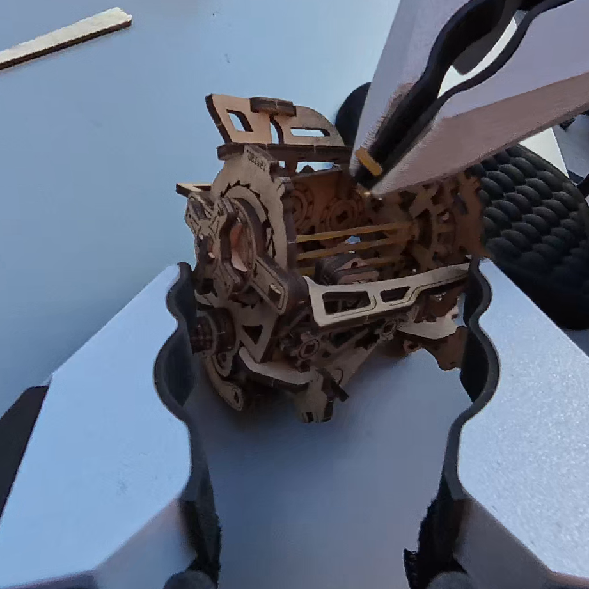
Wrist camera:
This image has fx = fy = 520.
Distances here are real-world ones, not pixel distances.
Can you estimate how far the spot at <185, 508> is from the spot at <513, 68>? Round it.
11 cm
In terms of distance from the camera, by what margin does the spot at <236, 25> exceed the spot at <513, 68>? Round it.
17 cm
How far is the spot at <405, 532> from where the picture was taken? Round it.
17 cm
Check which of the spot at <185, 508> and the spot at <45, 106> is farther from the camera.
the spot at <45, 106>
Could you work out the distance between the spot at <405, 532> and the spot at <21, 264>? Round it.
15 cm
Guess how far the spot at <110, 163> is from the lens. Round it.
20 cm
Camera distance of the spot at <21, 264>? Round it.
16 cm
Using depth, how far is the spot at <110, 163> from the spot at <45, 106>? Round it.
3 cm
